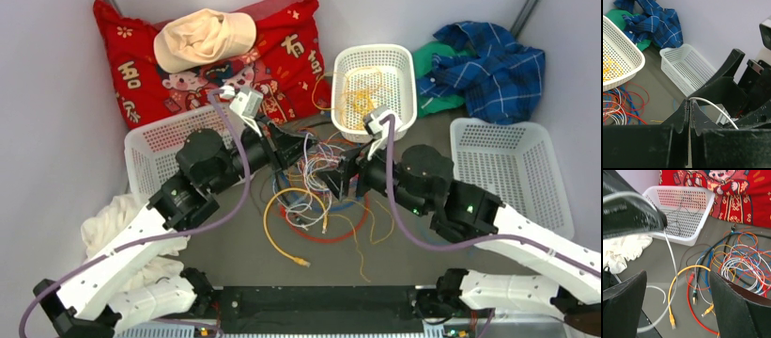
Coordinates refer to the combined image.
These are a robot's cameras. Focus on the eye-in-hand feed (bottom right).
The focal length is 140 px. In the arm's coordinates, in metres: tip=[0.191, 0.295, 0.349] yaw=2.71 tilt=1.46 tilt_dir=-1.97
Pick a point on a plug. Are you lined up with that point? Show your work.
Plug: at (672, 320)
Going straight down, the gripper lands at: (706, 319)
Gap right in the image ~ -0.107 m
Gap up in the image ~ -0.003 m
Image right, in the arm's axes = (cos(yaw), sin(yaw)) = (cos(2.71), sin(2.71)) = (-0.908, 0.418)
Image up, in the arm's axes = (-sin(yaw), cos(yaw)) = (-0.418, -0.908)
Move = gap right * image right + gap up * image up = -0.107 * (-0.908, 0.418) + (-0.003) * (-0.418, -0.908) = (0.098, -0.042) m
New position = tip + move = (0.191, 0.295) + (0.098, -0.042) = (0.289, 0.253) m
Distance to move = sqrt(0.098**2 + (-0.042)**2) = 0.107 m
Lined up (within 0.02 m)? 0.107 >= 0.02, so no
